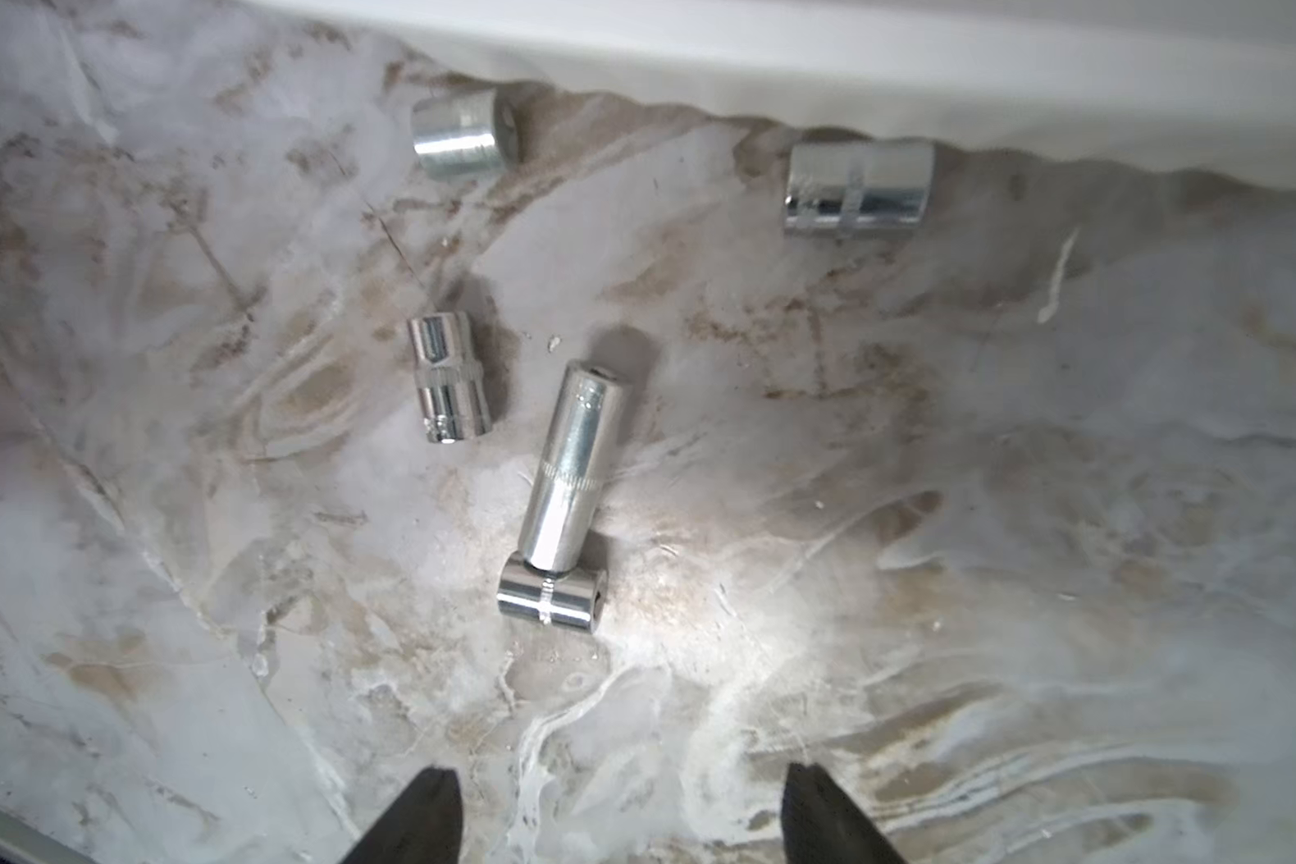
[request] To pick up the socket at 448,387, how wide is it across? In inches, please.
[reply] 0.6
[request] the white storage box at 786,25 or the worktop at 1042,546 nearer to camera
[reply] white storage box
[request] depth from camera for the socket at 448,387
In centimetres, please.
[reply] 13.4
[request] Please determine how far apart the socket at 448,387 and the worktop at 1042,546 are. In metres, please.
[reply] 0.144
